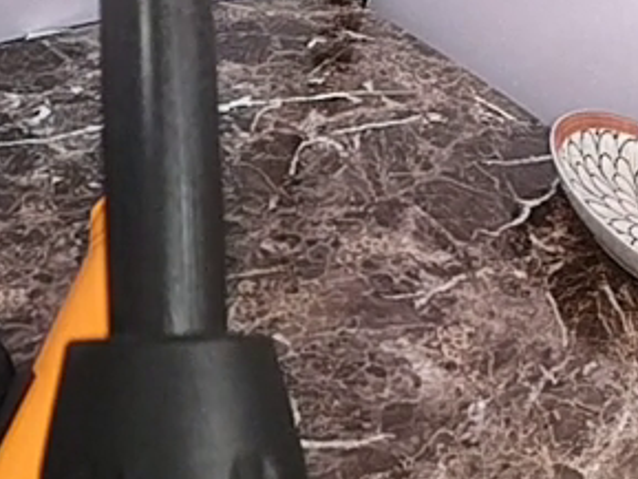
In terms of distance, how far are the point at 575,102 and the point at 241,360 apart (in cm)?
67.2

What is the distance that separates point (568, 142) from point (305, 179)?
0.697 ft

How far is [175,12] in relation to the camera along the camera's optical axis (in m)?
0.065

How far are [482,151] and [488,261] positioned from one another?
127 mm

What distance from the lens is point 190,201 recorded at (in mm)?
62

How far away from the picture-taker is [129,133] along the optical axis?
6.3cm

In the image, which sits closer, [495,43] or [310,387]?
[310,387]

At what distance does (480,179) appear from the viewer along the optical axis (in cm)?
51.6

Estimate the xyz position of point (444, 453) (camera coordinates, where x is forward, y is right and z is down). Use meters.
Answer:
(0.331, 0.059, 0.094)

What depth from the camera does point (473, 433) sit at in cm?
34.4

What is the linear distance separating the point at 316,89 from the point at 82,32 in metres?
0.182

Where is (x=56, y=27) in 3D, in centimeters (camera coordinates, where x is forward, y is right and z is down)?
(57.3, -20.5, -17.6)

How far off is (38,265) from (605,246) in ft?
1.131

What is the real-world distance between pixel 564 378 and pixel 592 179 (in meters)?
0.206

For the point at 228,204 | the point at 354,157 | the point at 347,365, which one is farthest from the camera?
the point at 354,157

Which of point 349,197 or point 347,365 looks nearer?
point 347,365

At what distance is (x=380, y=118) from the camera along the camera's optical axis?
0.547 metres

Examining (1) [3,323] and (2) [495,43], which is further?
(2) [495,43]

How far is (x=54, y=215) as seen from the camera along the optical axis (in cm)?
38.2

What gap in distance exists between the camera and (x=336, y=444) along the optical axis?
319 millimetres

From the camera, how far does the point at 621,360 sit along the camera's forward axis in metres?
0.414

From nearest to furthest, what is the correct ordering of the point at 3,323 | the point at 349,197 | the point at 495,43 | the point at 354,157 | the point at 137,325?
1. the point at 137,325
2. the point at 3,323
3. the point at 349,197
4. the point at 354,157
5. the point at 495,43

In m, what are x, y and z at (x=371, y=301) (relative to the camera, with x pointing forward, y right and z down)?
(0.394, 0.028, 0.032)
